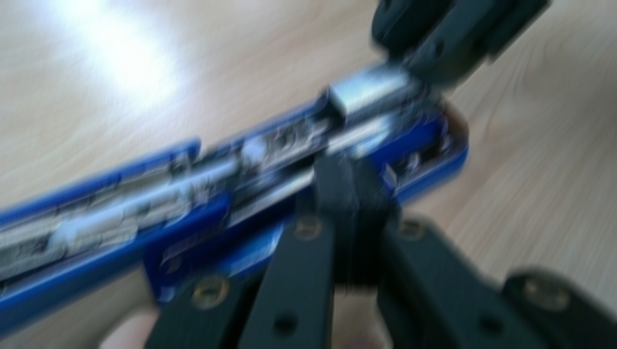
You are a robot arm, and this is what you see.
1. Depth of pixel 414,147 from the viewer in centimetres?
12.2 centimetres.
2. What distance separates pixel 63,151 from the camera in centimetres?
13.1 centimetres.
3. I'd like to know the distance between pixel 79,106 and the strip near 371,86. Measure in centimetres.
13.4 centimetres.
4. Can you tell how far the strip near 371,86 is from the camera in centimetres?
10.7 centimetres.
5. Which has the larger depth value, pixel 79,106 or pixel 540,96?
Pixel 540,96.
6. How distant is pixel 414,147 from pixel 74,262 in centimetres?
11.2 centimetres.
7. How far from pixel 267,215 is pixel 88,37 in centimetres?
16.0 centimetres.
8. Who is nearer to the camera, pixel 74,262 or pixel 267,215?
Pixel 74,262.
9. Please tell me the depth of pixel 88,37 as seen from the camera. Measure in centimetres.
17.6 centimetres.
